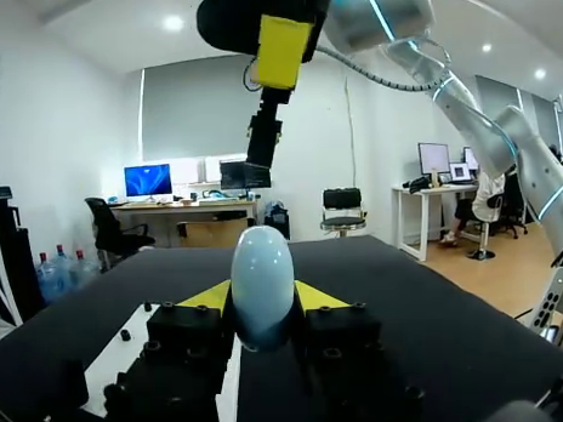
- Guess how far the surface at column 445, row 182 is from the lens.
[a] 2.3 m [b] 3.8 m
- [a] 2.3 m
- which one is more distant the surface at column 379, row 188 or the surface at column 437, row 190
[a] the surface at column 437, row 190 [b] the surface at column 379, row 188
- [b] the surface at column 379, row 188
- What is the Euclidean distance between the surface at column 379, row 188 and the surface at column 409, row 112?
[a] 7.5 m [b] 1.9 m [c] 1.0 m [d] 3.8 m
- [c] 1.0 m
